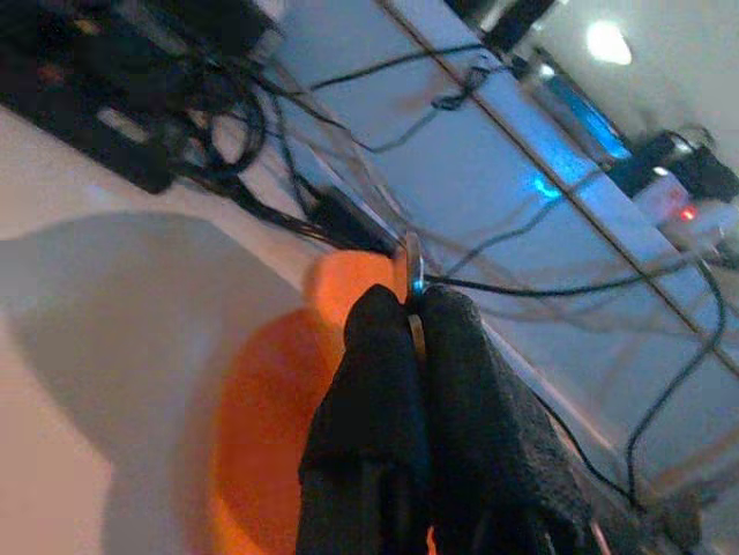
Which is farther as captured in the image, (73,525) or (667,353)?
(667,353)

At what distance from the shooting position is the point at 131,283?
0.691 ft

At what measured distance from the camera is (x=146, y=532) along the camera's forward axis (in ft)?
0.447

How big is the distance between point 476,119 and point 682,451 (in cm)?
46.3

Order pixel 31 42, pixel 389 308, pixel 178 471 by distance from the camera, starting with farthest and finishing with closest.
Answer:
pixel 31 42, pixel 178 471, pixel 389 308

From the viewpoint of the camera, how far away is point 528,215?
494mm

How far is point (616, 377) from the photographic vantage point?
0.539 meters

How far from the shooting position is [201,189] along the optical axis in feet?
1.082

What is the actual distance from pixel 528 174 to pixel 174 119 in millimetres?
345

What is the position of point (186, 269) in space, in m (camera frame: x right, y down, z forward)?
(-0.102, -0.005, 0.250)

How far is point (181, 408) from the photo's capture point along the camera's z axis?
17.8cm

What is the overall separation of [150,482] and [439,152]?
16.57 inches

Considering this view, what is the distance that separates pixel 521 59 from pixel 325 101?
0.684ft

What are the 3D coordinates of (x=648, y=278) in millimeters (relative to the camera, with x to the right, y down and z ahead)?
(274, -1, 464)

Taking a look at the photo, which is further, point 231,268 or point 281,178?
point 281,178

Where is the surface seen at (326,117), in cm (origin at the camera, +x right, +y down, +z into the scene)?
(-5.3, -17.3, 49.6)

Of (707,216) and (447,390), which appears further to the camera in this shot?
(707,216)

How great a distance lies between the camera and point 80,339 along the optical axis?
0.557 feet

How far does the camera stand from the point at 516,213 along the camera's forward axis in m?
0.496

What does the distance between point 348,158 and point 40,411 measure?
409 millimetres

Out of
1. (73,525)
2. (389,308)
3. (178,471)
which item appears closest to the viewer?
(389,308)

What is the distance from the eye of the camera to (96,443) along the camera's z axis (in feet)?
0.477

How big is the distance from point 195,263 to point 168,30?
13.2 cm
